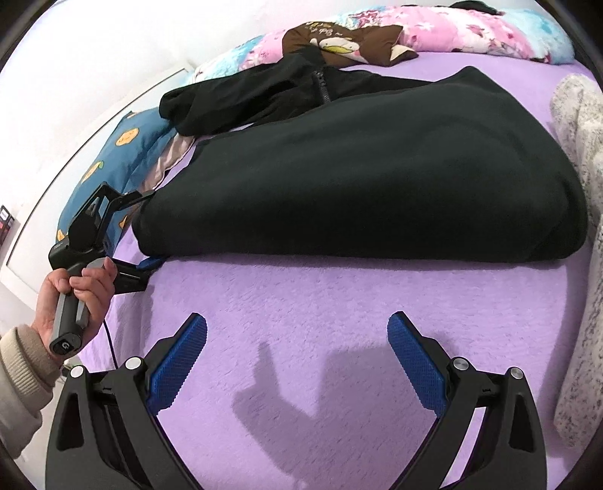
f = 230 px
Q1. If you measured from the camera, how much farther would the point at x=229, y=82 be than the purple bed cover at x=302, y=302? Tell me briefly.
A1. Something like 29 cm.

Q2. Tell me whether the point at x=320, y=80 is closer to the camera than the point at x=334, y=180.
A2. no

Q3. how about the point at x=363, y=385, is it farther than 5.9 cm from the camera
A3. yes

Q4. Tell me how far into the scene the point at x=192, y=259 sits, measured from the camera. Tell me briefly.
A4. Looks like 29 cm.

